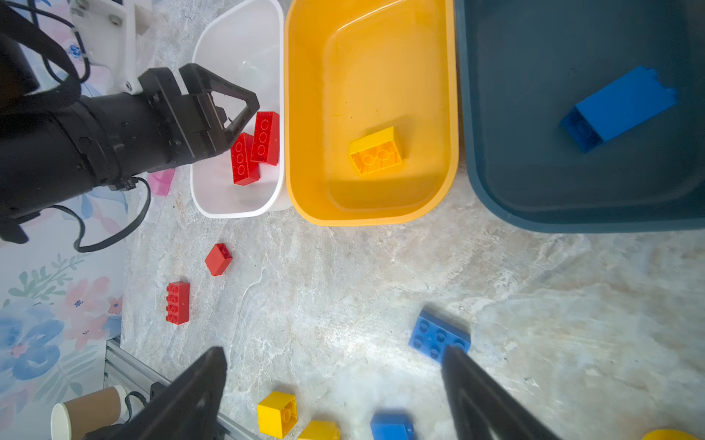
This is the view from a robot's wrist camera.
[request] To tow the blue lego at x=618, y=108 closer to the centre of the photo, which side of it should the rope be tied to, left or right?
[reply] left
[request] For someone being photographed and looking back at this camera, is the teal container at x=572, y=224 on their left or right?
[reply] left
